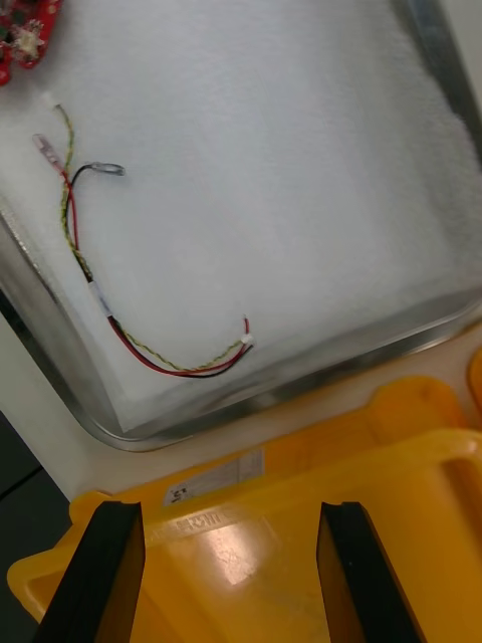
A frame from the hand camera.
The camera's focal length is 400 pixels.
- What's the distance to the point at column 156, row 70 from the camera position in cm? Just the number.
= 19.8
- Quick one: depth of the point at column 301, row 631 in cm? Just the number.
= 31.2
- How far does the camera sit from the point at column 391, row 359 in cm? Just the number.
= 19.7
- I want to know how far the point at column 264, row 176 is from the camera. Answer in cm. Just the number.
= 20.4
